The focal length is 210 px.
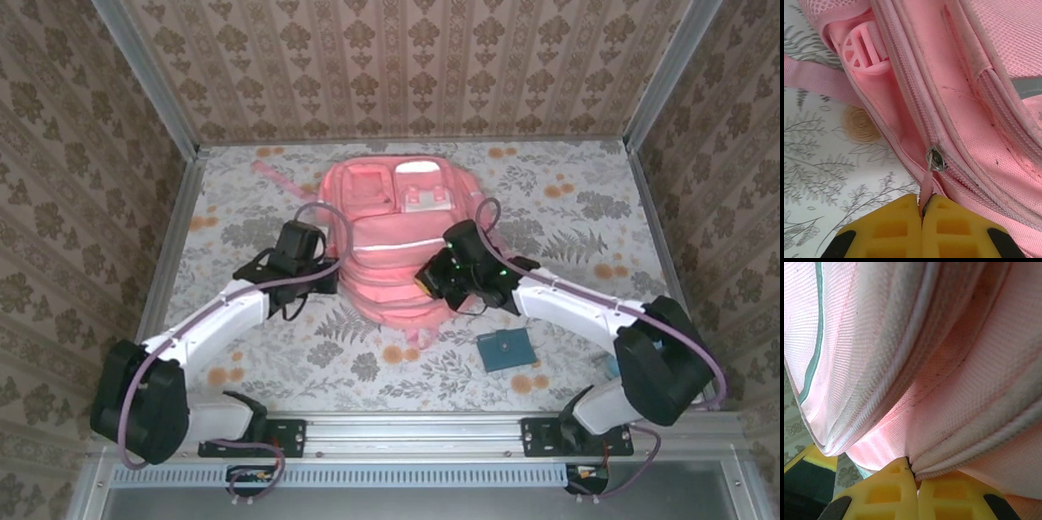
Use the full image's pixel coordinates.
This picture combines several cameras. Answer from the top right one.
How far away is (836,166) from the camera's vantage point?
0.179m

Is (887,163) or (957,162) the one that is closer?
(957,162)

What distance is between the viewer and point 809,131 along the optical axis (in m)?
0.180

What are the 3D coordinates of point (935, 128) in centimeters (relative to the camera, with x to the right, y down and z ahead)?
(1.1, 0.0, 10.5)

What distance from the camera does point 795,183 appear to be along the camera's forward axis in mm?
172

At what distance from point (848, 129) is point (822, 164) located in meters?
0.036

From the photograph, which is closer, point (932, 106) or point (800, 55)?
point (932, 106)

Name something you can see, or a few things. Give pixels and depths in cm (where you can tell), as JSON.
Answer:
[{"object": "pink webbing strap", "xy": [802, 76], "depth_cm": 18.4}, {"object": "metal zipper slider", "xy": [935, 159], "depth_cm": 10.5}, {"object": "round pink plastic buckle", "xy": [864, 51]}]

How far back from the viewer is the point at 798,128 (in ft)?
0.590

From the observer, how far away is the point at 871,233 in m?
0.065

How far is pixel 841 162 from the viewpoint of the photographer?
7.09 inches

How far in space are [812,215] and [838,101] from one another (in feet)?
0.320

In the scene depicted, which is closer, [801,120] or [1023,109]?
[1023,109]

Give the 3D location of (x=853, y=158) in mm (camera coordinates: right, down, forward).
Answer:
(-51, 26, 182)

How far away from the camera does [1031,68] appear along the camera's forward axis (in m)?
0.132

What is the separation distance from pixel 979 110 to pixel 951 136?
26 mm

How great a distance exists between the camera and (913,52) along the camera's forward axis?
109mm

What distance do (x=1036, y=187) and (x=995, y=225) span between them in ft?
0.210
